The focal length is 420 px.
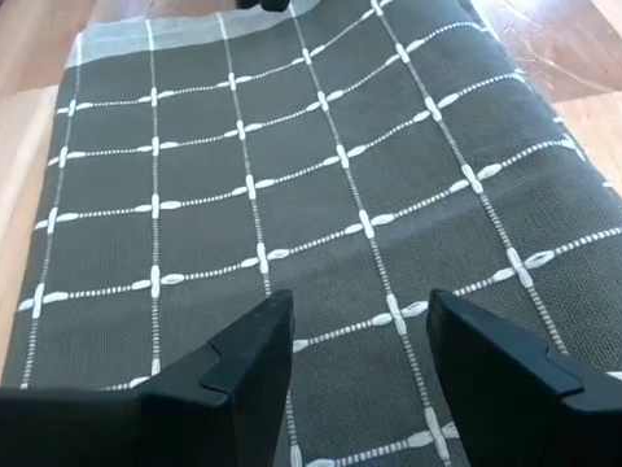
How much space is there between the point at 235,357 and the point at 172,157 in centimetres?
13.5

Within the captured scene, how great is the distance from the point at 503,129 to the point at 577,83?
0.047 m

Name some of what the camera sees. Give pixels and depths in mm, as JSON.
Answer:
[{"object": "towel", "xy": [320, 195], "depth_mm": 159}]

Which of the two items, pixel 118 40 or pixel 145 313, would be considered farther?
pixel 118 40

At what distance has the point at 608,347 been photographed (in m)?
0.108

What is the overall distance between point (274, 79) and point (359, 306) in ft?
0.405

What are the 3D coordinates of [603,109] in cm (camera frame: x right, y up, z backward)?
(11.0, 4.7, -15.7)

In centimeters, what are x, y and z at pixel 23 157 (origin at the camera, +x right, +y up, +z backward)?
(-14.2, 3.7, -20.6)

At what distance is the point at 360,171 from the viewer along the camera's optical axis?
16.1 centimetres

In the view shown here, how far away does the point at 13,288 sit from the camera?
161 mm

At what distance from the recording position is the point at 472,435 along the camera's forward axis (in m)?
0.080

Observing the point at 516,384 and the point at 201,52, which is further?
the point at 201,52

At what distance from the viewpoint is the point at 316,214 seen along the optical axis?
0.154m

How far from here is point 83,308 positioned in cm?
14.8

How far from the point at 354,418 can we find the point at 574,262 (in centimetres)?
7.7

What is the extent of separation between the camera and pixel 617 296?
0.112m

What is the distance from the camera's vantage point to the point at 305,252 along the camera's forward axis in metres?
0.146

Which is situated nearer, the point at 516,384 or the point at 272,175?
the point at 516,384
